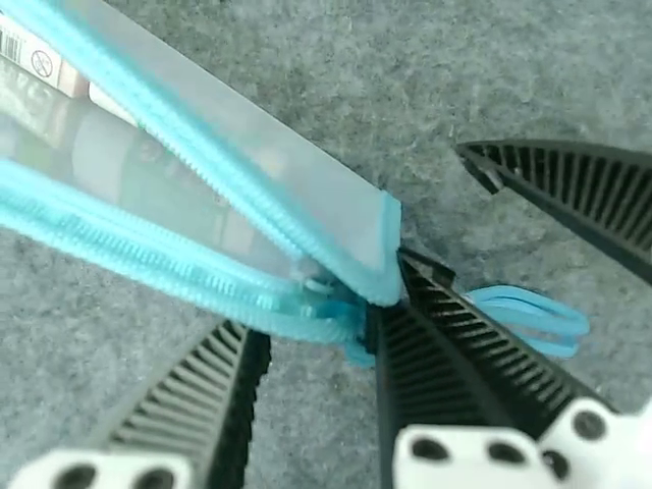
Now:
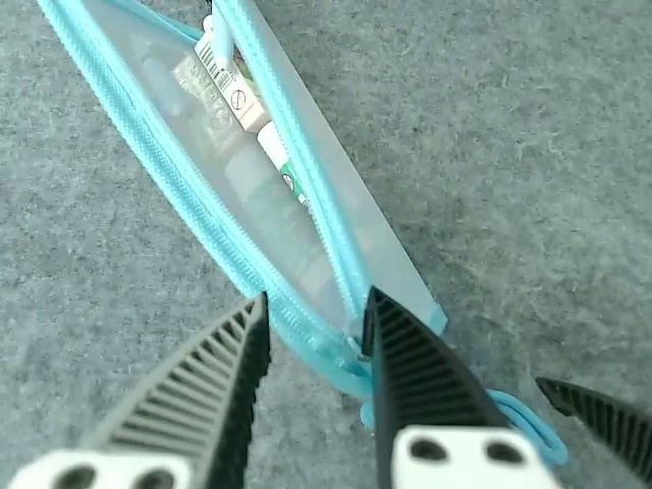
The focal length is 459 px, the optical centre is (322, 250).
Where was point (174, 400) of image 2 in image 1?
on the gripper
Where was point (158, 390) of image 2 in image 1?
on the gripper
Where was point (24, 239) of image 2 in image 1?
out of view
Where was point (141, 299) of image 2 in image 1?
out of view
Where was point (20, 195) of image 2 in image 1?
out of view
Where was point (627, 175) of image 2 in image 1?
out of view
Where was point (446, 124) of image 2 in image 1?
out of view
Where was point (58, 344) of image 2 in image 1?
out of view
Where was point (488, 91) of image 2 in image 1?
out of view
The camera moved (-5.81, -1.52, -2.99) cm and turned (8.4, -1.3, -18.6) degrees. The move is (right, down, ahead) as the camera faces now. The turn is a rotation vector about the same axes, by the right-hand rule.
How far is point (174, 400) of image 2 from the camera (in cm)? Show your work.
In image 1: it moves with the camera, so can't triangulate
Depth by eye ≈ 8.9 cm
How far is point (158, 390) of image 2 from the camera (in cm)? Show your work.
In image 1: it moves with the camera, so can't triangulate
Depth by eye ≈ 9.2 cm
